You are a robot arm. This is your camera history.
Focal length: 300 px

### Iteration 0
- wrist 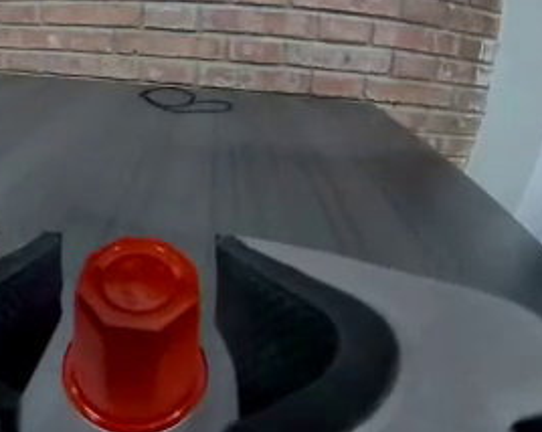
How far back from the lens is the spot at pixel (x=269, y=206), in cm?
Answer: 31.7
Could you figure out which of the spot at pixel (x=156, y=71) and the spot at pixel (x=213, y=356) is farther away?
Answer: spot at pixel (x=156, y=71)
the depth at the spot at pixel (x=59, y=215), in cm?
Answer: 22.6
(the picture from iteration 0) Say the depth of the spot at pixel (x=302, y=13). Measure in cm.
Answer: 54.5

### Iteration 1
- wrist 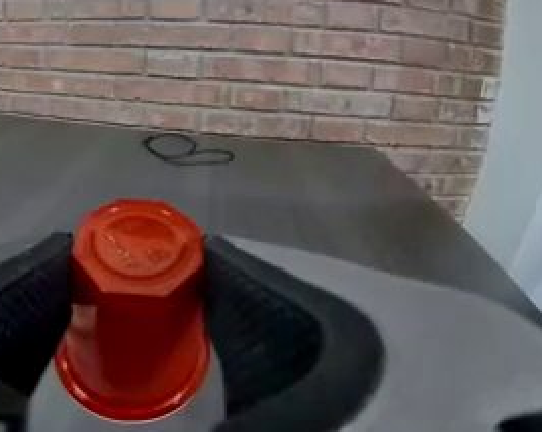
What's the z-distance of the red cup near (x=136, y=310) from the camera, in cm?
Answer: 10.7
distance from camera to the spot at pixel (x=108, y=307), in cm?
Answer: 10.4
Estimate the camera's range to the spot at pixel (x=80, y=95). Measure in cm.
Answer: 54.7
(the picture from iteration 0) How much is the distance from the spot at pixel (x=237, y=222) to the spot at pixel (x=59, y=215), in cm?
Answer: 15.7

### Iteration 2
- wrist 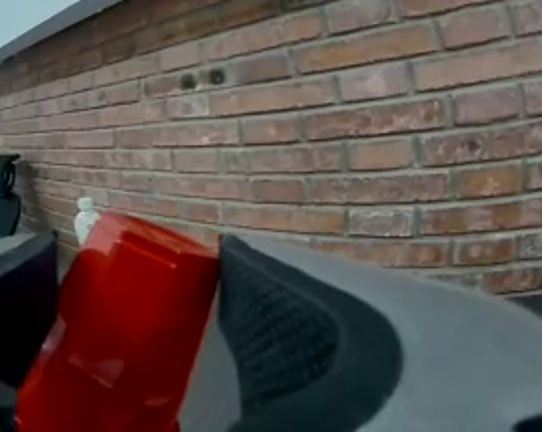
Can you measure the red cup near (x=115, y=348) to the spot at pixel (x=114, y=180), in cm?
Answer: 78.7
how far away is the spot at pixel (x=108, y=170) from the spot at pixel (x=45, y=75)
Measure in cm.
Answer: 42.6
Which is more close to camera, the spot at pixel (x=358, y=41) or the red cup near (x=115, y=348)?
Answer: red cup near (x=115, y=348)
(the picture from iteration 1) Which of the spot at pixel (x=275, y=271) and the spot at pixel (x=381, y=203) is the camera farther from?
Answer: spot at pixel (x=381, y=203)
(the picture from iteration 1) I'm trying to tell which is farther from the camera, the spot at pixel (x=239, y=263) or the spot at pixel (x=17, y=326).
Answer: spot at pixel (x=239, y=263)
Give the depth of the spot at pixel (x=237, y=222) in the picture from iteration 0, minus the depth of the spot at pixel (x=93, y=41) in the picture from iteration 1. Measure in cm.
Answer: -20.0
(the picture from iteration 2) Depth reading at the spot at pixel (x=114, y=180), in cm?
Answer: 78.2
